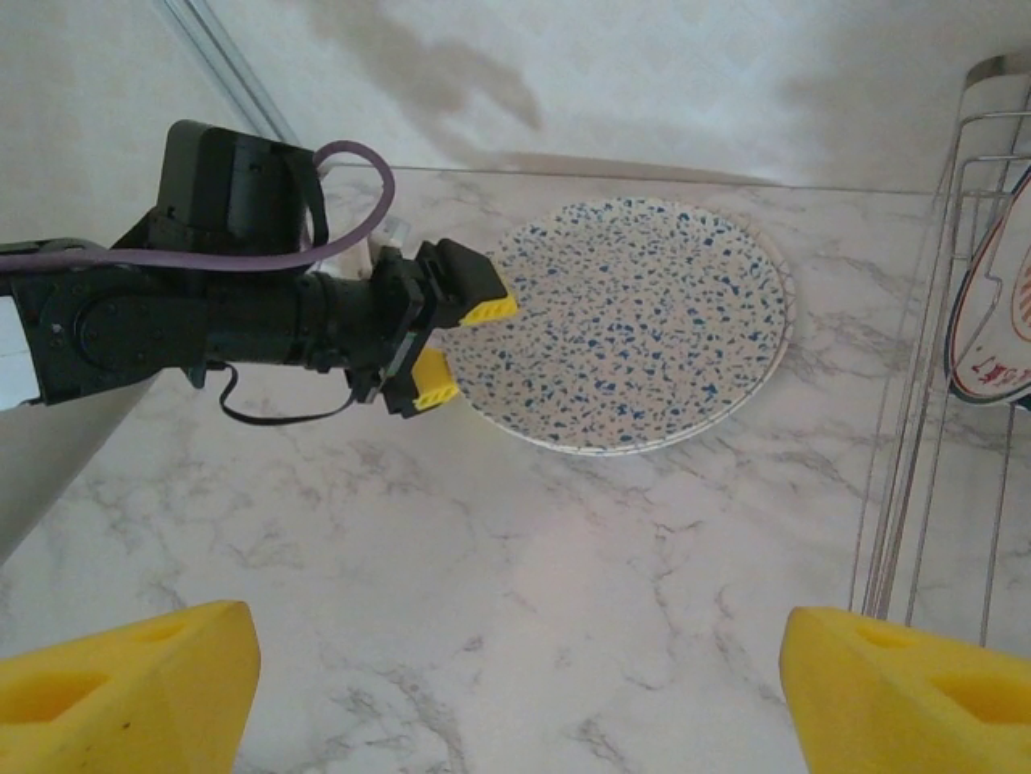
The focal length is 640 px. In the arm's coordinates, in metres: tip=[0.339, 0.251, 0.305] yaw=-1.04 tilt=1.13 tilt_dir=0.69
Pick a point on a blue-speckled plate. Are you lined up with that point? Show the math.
Blue-speckled plate: at (656, 318)
Going straight down, the gripper lands: below the image
Offset right in the image: about 0.020 m
Offset up in the image: about 0.307 m
Image right, in the arm's axes = (cos(yaw), sin(yaw)) = (cos(-1.04), sin(-1.04)) = (0.506, -0.862)
Image up, in the arm's axes = (-sin(yaw), cos(yaw)) = (0.862, 0.506)
Move = offset right * image right + offset up * image up = 0.020 * (0.506, -0.862) + 0.307 * (0.862, 0.506) = (0.275, 0.138) m
Goal = tip + move = (0.339, 0.251) + (0.275, 0.138) = (0.614, 0.389) m
Distance to move = sqrt(0.275^2 + 0.138^2) = 0.308 m
Lined up (within 0.02 m)? 0.308 >= 0.02, so no
